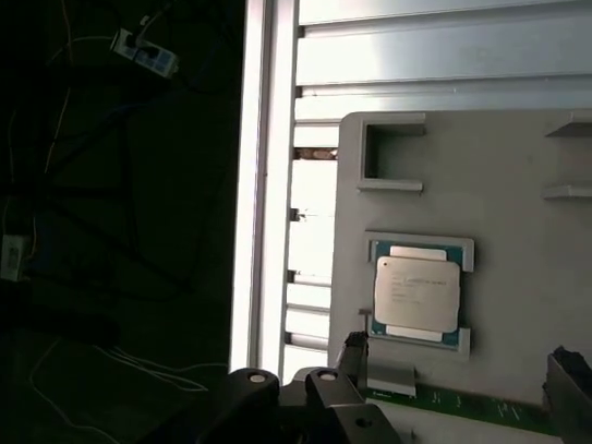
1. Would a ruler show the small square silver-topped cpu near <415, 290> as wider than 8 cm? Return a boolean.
False
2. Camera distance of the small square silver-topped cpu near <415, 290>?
23.9 cm.
